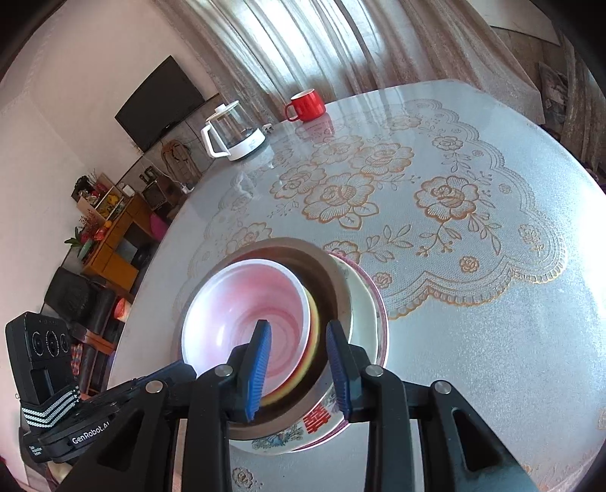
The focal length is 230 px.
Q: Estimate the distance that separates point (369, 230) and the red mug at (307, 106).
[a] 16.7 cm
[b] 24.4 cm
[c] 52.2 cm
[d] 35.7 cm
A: c
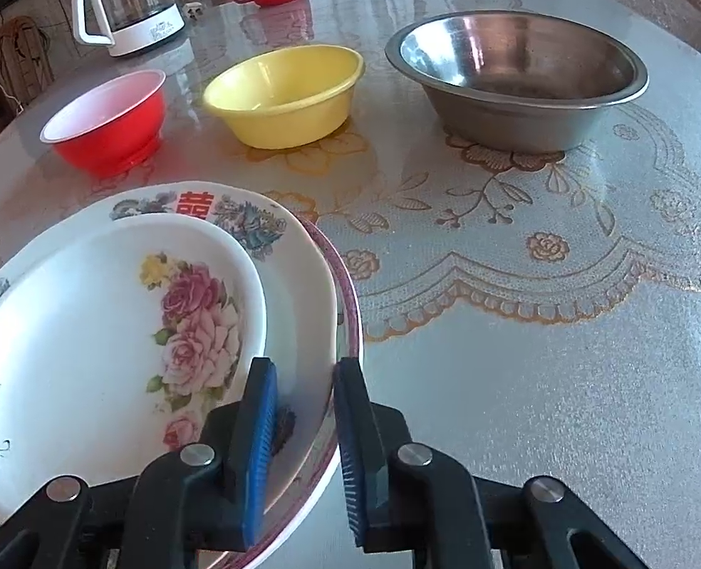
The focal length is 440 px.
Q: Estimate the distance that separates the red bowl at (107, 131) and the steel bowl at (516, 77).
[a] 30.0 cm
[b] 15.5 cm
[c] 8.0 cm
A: a
